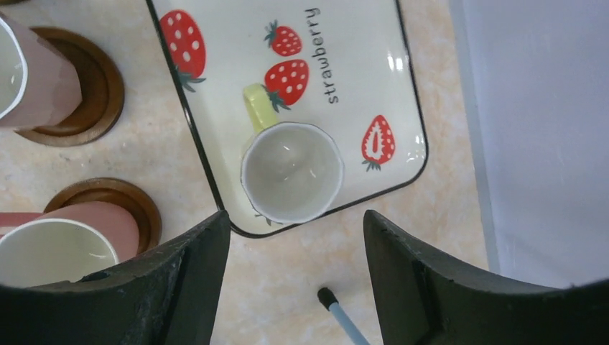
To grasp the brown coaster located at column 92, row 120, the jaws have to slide left.
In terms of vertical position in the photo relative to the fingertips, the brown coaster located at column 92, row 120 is further up.
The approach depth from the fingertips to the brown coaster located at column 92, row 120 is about 153 mm.
